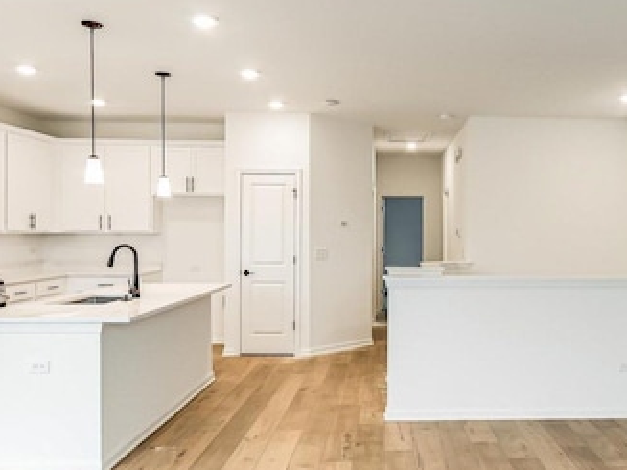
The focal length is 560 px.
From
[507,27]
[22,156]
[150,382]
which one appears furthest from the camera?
[22,156]

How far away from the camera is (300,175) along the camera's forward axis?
6306 mm

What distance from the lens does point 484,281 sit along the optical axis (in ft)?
13.1

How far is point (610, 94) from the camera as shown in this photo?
4.74 m

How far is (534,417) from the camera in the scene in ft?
12.9

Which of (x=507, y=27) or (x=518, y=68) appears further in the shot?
(x=518, y=68)

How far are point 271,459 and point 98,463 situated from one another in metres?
0.95

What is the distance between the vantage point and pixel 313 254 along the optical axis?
249 inches

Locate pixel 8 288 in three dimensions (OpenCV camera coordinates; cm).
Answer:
(-275, 50, 581)

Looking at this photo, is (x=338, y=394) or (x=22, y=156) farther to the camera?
(x=22, y=156)

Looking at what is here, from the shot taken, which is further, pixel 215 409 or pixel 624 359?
pixel 215 409

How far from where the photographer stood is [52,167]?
689 centimetres

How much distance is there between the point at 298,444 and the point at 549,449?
163cm

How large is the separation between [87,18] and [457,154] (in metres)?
4.54

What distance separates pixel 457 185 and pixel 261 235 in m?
2.53

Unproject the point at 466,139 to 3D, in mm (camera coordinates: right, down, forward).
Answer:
(1755, -1090, 6097)

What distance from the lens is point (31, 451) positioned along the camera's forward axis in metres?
3.52

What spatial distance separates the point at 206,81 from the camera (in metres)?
5.11

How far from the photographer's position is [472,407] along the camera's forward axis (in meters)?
4.02

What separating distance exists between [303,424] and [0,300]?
3.16 m

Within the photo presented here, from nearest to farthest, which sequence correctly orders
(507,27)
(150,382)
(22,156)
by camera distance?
(507,27) → (150,382) → (22,156)

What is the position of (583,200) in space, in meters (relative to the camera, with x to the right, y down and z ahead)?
(3.03, -0.39, 5.78)

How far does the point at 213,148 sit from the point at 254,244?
127cm
